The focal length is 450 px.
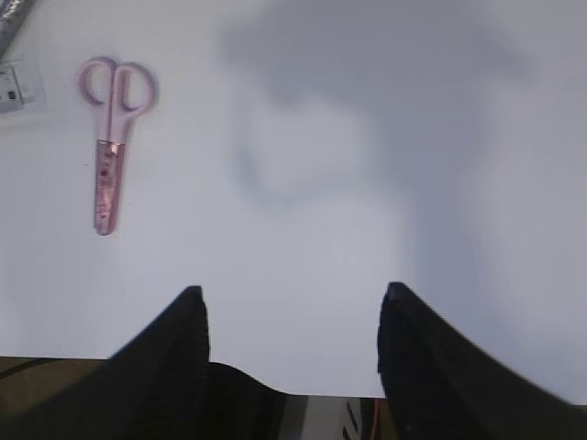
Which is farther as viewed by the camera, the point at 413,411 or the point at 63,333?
the point at 63,333

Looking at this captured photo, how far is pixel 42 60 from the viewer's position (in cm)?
31.2

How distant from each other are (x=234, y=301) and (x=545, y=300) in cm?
20.8

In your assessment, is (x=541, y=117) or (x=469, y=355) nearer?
(x=469, y=355)

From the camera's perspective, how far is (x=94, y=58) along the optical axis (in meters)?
0.31

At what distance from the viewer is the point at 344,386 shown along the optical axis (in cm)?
32.3

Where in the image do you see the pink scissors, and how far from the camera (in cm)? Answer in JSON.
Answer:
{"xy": [113, 137], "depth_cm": 31.0}

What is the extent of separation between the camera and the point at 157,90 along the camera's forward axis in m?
0.30

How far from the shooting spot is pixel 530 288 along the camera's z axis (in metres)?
0.29

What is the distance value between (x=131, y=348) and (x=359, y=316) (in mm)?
245

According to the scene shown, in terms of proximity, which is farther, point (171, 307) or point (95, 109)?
point (95, 109)

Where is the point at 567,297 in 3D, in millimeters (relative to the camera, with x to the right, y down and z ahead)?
(174, 61, 290)

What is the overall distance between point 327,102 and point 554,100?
0.445ft

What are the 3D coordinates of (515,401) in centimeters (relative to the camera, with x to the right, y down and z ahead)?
(3.3, 3.0, 6.8)

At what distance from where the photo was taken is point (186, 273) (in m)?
0.33

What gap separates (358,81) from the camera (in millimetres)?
286

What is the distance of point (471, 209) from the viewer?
29.0 cm

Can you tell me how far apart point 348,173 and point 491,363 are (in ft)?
0.72
